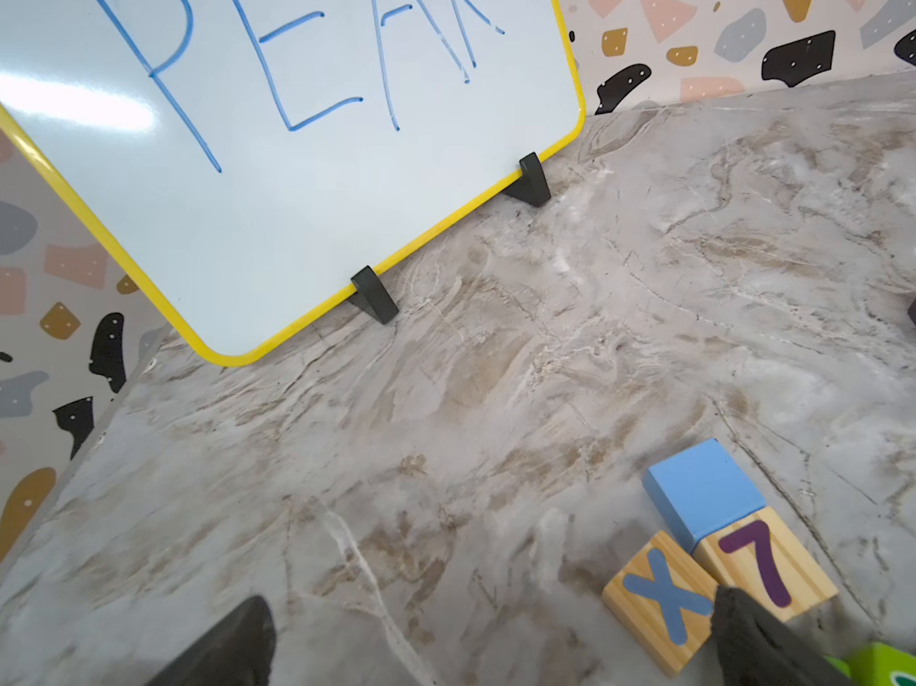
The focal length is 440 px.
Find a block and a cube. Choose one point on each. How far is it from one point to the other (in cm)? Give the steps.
Block: pixel (658, 597), depth ≈ 14.3 cm
Cube: pixel (702, 493), depth ≈ 16.0 cm
Difference across the image ≈ 3.5 cm
Depth difference = 16.0 - 14.3 = 1.7 cm
Distance = √(difference across the image² + depth difference²) = √(3.5² + 1.7²) = 3.9 cm
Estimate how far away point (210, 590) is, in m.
0.183
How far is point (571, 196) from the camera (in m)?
0.315
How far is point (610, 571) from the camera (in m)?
0.163
